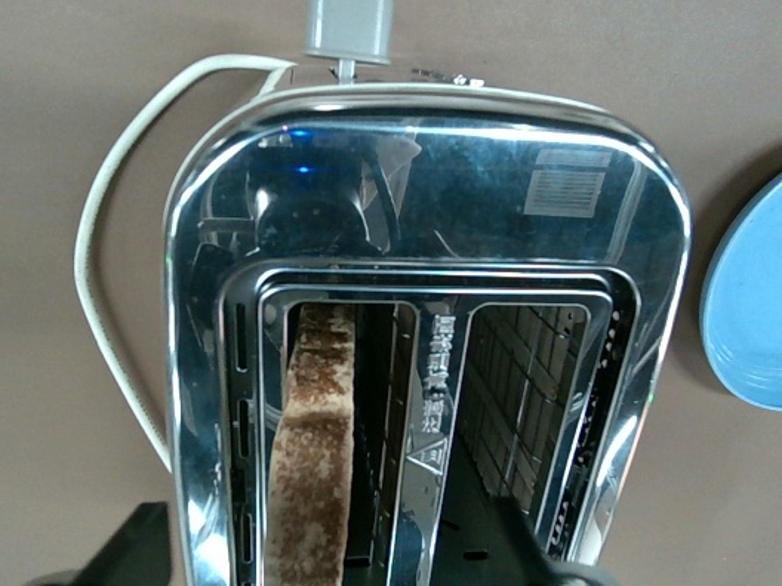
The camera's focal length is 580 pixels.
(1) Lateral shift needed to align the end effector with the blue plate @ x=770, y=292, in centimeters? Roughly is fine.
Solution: Best guess: 28 cm to the right.
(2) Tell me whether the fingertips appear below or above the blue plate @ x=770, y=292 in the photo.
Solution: The fingertips appear below the blue plate @ x=770, y=292 in the photo.
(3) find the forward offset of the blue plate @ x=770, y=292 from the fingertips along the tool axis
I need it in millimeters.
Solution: Still 227 mm.
